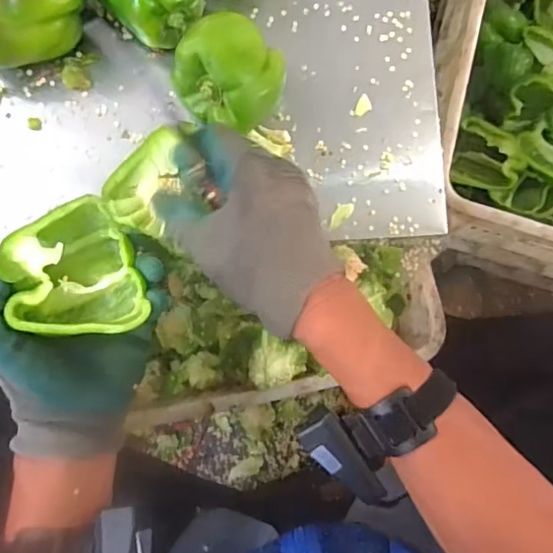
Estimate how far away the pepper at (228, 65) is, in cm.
46.3
